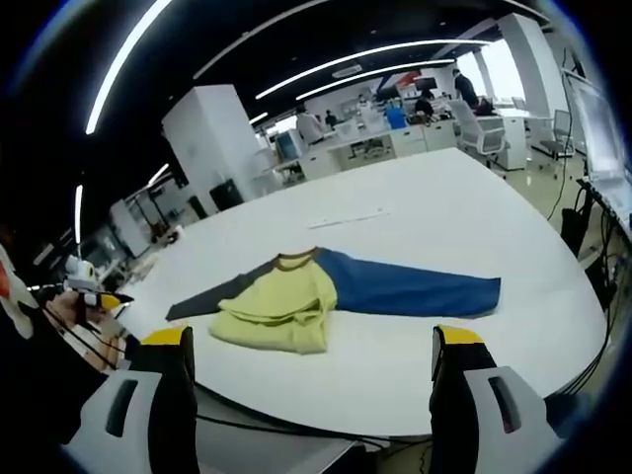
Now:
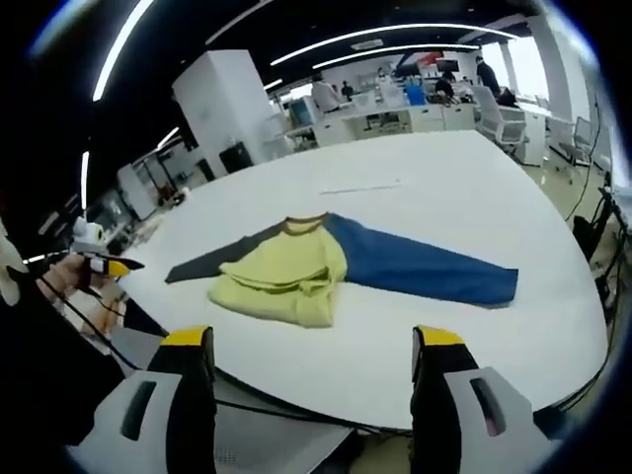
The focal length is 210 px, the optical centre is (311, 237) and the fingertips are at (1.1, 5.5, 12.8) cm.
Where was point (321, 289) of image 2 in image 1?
[314, 319]
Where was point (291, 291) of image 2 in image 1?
[287, 323]
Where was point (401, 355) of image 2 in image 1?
[393, 370]
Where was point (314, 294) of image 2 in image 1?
[307, 324]
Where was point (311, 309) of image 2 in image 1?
[306, 338]
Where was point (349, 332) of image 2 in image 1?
[343, 355]
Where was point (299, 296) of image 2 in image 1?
[295, 327]
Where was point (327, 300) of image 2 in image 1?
[320, 329]
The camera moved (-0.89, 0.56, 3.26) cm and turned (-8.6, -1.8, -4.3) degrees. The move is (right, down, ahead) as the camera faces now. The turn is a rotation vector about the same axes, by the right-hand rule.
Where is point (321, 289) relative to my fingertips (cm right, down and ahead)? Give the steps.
In image 1: (314, 319)
Lens distortion: small
Corrected for the turn = (314, 319) rotated by (8.6, 1.8, 4.3) degrees = (316, 285)
Disparity in x = 316 - 321 = -5 px, too small to triangulate
Depth by eye ≈ 33.7 cm
Right of the camera ≈ 1.6 cm
Down from the camera ≈ 8.6 cm
Offset = (right, down, depth) - fingertips = (1.6, 8.6, 33.7) - (1.1, 5.5, 12.8) = (0.5, 3.1, 20.9) cm
If I closed now, would that point be between the fingertips? no
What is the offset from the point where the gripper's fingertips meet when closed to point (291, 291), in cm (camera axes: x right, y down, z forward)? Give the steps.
In image 1: (287, 323)
Lens distortion: small
Corrected for the turn = (287, 323) rotated by (8.6, 1.8, 4.3) degrees = (290, 286)
Disparity in y = 286 - 291 = -5 px, too small to triangulate
Depth by eye ≈ 37.5 cm
Right of the camera ≈ -3.7 cm
Down from the camera ≈ 9.9 cm
Offset = (right, down, depth) - fingertips = (-3.7, 9.9, 37.5) - (1.1, 5.5, 12.8) = (-4.8, 4.4, 24.7) cm
If I closed now, would that point be between the fingertips? no
